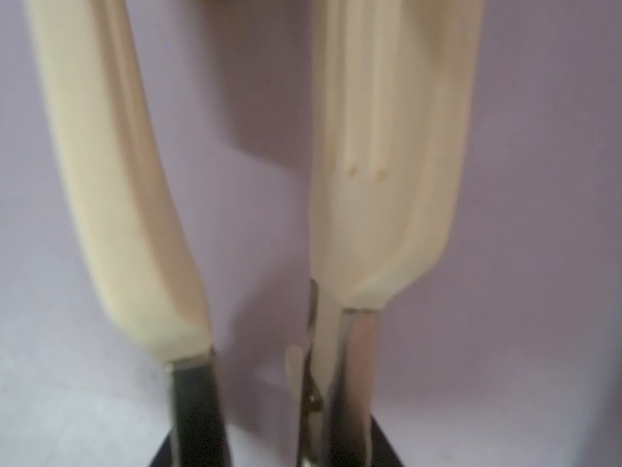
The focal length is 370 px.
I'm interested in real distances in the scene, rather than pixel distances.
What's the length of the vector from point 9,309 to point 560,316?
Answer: 5.8 inches
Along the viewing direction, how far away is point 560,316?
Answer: 4.7 inches
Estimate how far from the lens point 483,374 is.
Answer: 4.6 inches
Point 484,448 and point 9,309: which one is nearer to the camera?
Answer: Point 9,309
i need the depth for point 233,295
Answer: 3.8 inches
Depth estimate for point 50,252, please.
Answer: 3.3 inches
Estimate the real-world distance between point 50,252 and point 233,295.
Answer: 1.8 inches
